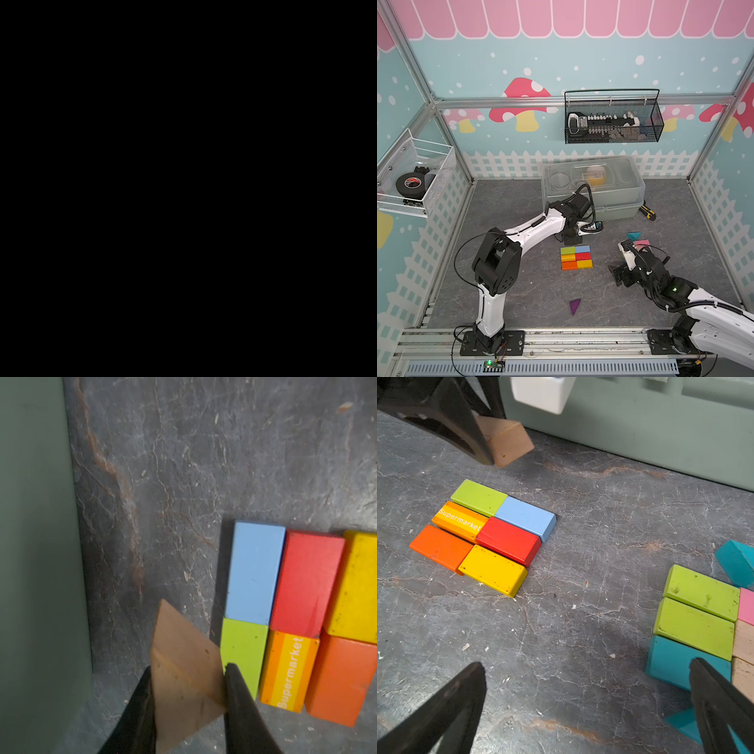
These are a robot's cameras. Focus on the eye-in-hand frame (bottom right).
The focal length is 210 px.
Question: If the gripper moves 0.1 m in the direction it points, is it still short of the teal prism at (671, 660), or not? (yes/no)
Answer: No

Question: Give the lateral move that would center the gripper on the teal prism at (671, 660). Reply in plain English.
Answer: 0.067 m to the right, more or less.

